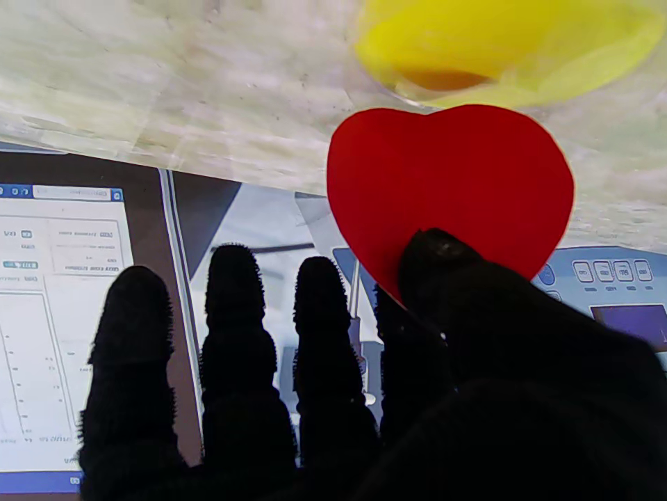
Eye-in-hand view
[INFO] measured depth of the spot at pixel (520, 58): 4.6 in
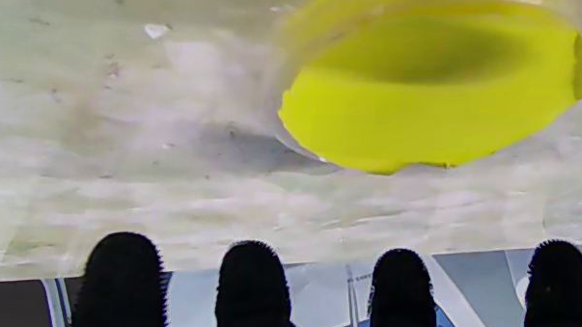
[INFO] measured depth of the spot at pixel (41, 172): 8.0 in
